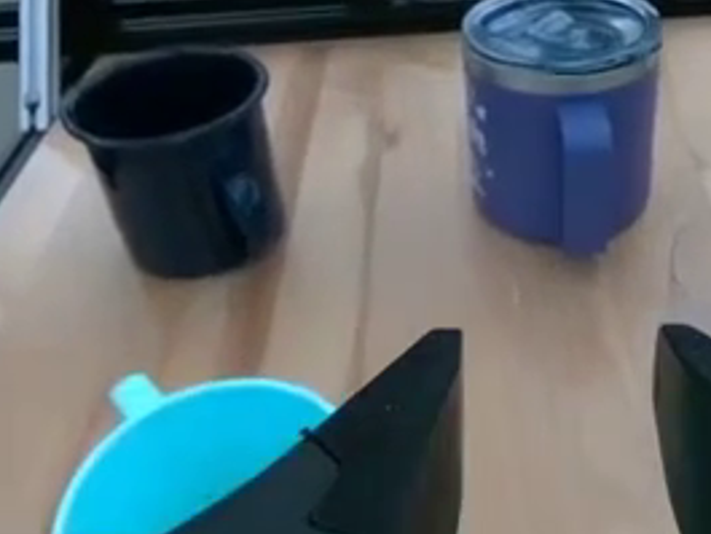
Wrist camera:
The blue-purple mug at pixel (562, 38) doesn't move. Which way, right or left, does the cyan mug at pixel (197, 438) need to travel in the image to reach it?
=> right
Is the 6 centimetres finger gap wide enough to fit the dark handled mug at pixel (151, 143)? Yes or no?
=> no
In terms of the image's left and right, which way does the blue-purple mug at pixel (562, 38) go to reach the dark handled mug at pixel (151, 143)?
=> left
If the cyan mug at pixel (197, 438) is your reference, is the blue-purple mug at pixel (562, 38) up or down in this image?
=> up
Considering only the image's vertical axis, to reach the cyan mug at pixel (197, 438), which way does the dark handled mug at pixel (151, 143) need to move?
=> down
Tell me: is the cyan mug at pixel (197, 438) closer to or farther from the camera than the blue-purple mug at pixel (562, 38)?
=> closer
